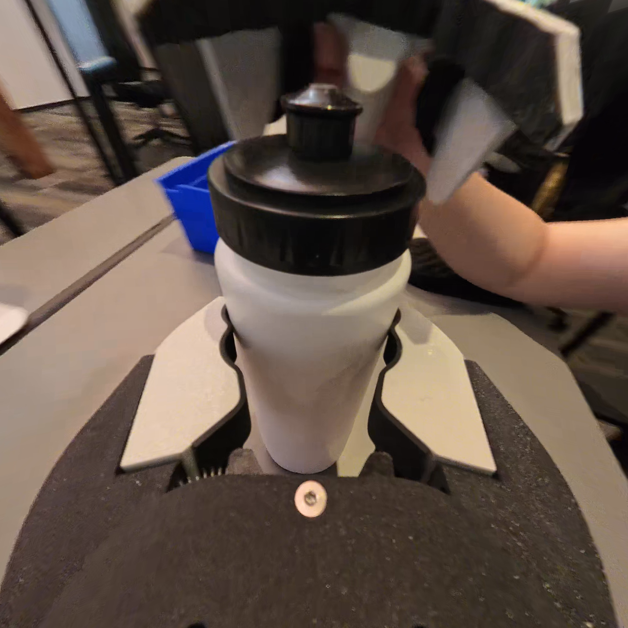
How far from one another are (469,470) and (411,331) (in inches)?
2.03

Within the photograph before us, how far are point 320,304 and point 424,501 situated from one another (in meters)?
0.049

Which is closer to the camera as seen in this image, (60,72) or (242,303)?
(242,303)

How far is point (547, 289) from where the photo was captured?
0.306 m

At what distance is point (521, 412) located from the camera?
0.255 m

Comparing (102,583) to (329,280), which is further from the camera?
(329,280)

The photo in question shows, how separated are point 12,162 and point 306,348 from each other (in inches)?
130.02

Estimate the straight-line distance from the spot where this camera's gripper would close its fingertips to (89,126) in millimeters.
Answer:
2048

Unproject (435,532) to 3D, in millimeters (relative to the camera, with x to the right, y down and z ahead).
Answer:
(21, 38, 45)

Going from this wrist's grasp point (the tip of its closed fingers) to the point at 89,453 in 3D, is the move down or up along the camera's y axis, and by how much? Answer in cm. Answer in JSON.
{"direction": "down", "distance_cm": 3.9}

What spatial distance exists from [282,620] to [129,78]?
357.8 centimetres

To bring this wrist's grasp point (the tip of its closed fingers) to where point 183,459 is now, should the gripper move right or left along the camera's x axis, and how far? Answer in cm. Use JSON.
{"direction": "left", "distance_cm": 2.9}

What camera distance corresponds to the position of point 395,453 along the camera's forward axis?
0.070m

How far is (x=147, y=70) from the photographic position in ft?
12.412

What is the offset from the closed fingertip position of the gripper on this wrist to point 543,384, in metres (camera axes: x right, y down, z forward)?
(0.244, 0.083, 0.134)

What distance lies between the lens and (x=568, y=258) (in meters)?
0.285

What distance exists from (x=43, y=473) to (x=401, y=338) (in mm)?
274

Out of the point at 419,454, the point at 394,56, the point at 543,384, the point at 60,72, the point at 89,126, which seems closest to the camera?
the point at 419,454

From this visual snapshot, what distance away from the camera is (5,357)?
25.8 centimetres

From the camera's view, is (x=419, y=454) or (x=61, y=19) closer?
(x=419, y=454)

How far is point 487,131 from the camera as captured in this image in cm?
9.1

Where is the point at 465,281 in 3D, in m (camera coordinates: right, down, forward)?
(0.209, -0.044, 0.364)

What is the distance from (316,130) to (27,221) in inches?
100.78

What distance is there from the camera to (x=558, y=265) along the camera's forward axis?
29.0 cm

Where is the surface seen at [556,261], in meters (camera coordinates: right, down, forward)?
(0.268, -0.058, 0.291)

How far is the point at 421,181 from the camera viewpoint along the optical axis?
0.071 meters

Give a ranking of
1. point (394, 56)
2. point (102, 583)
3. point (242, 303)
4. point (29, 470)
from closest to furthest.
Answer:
point (102, 583) → point (242, 303) → point (394, 56) → point (29, 470)
